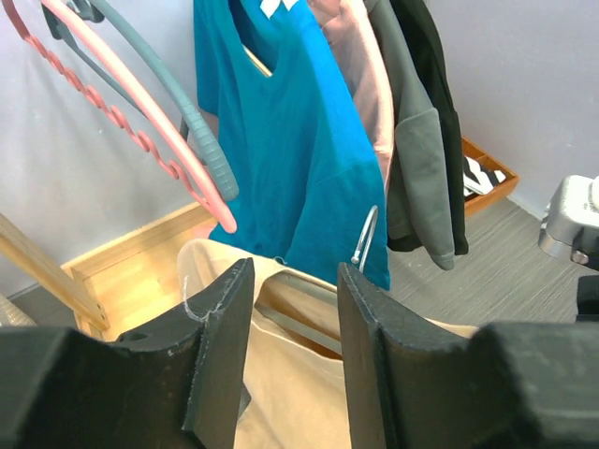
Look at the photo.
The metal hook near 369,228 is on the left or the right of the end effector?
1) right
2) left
1)

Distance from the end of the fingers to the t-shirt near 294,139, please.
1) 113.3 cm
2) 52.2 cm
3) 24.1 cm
3)

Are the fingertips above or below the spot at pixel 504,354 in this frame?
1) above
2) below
1)

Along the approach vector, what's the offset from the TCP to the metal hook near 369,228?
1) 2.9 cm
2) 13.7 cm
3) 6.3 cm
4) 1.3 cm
2)

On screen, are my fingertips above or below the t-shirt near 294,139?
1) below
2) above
1)

